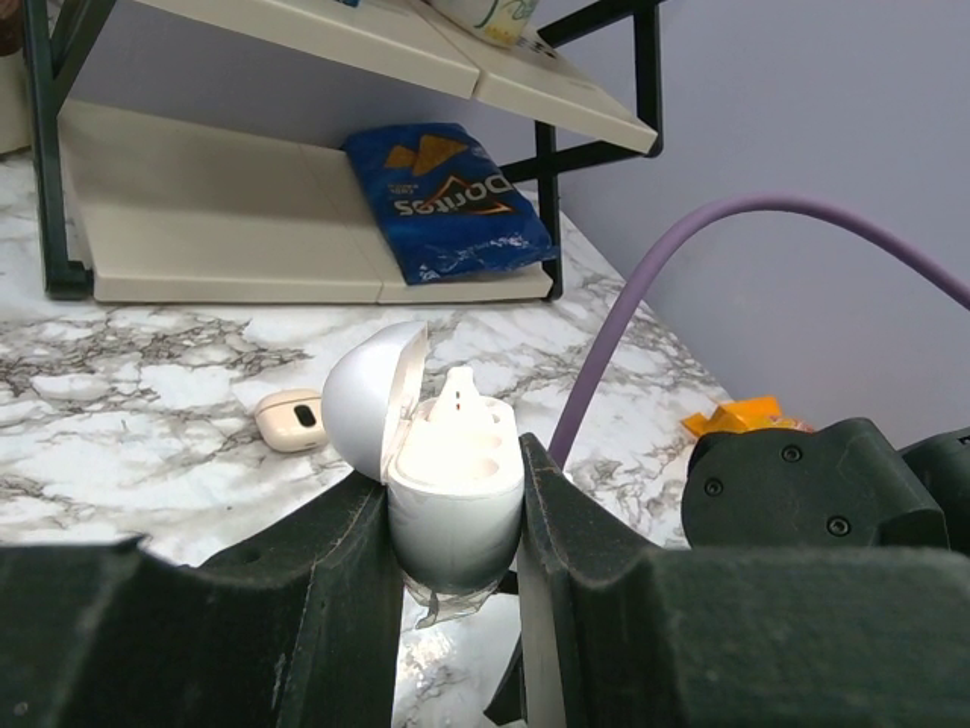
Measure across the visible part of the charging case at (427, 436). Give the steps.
Real size ≈ 4.8 cm
Opposite edges: (372, 337), (504, 573)
Size in pixels = √((504 - 372)² + (573 - 337)²) = 270 px
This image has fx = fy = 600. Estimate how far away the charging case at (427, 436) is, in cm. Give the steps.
Depth = focal length · real size / size in pixels = 600 · 4.8 / 270 = 10.7 cm
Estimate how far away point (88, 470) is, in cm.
33.8
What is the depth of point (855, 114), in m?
0.699
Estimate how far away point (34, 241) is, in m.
0.434
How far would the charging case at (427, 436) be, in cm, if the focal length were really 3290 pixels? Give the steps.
Depth = focal length · real size / size in pixels = 3290 · 4.8 / 270 = 58.5 cm
